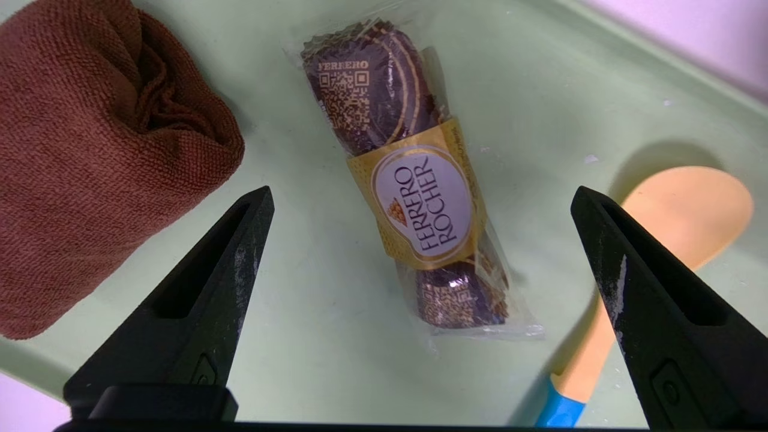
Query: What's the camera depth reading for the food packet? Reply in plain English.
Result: The food packet has a depth from the camera of 11.7 centimeters.
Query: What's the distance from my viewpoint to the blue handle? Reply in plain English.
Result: The blue handle is at a depth of 16.1 centimeters.
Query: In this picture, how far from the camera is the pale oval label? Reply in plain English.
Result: The distance from the camera to the pale oval label is 12.0 centimeters.
